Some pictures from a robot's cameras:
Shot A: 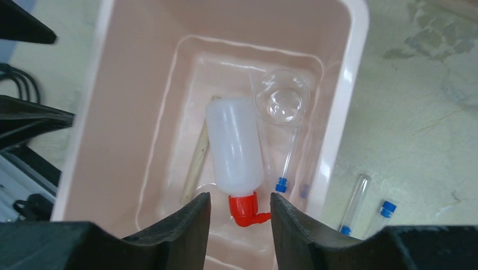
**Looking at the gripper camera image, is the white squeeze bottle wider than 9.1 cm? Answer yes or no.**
No

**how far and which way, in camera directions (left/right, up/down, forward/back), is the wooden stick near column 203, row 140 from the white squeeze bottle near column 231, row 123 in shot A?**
4.0 cm to the left / 1.9 cm down / 5.4 cm forward

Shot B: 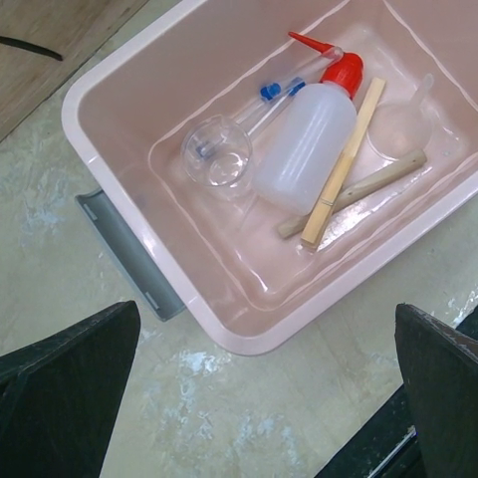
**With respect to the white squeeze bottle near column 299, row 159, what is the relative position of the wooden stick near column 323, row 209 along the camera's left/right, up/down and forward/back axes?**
2.0 cm to the right / 4.0 cm down / 1.5 cm forward

